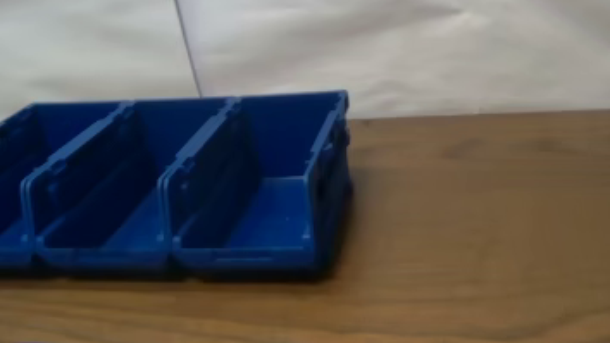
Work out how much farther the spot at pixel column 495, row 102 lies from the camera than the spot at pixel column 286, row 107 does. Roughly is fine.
It's 0.08 meters deeper.
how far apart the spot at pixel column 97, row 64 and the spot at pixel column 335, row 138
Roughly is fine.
About 0.36 meters apart.
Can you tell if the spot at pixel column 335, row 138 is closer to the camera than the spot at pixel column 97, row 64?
Yes.
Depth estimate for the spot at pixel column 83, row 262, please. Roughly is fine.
Looks like 0.41 meters.
